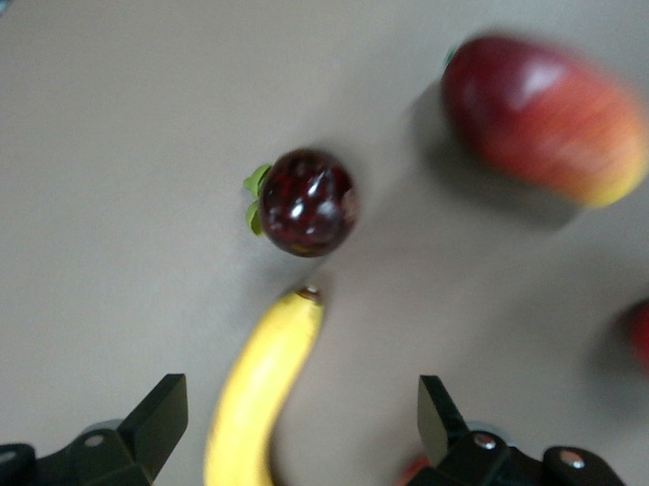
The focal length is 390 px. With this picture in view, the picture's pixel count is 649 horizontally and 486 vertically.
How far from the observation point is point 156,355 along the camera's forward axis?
272 mm

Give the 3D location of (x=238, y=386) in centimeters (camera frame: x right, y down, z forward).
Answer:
(-5.3, 8.4, 23.6)

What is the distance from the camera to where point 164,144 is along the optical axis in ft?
0.847

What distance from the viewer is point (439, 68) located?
0.246 metres

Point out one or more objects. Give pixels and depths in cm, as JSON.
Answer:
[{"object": "banana", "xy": [259, 395], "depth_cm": 23.3}]

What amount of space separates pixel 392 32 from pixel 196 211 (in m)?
0.171

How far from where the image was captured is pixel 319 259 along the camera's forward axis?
0.262 m

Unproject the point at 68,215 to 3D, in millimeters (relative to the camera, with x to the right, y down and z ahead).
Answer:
(-177, -22, 265)

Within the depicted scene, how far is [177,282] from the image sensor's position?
0.267 meters

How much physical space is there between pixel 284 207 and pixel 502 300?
158mm

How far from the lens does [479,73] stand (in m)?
0.199

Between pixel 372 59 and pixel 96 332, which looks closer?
pixel 372 59

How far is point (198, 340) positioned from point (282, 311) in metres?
0.076

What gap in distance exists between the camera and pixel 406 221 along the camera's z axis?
257 millimetres

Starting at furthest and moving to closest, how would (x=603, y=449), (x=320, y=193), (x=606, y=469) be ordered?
(x=603, y=449) > (x=320, y=193) > (x=606, y=469)

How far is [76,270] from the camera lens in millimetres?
269

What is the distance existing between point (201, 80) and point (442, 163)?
165 millimetres

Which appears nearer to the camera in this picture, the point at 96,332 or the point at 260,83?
the point at 260,83
